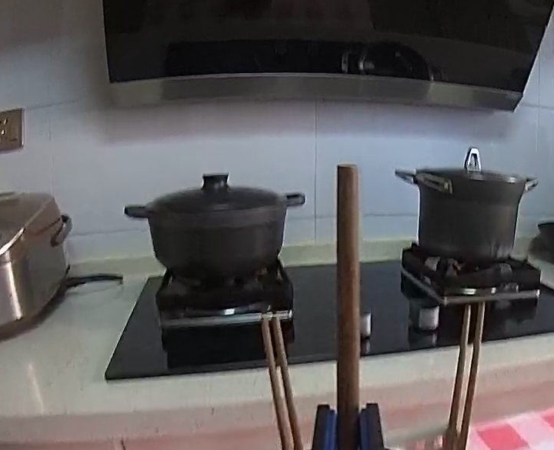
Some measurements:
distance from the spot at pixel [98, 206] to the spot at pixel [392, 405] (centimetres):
79.0
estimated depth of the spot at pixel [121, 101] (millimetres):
914
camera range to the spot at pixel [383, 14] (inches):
33.6
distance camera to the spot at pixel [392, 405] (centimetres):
52.1
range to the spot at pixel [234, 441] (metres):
0.519
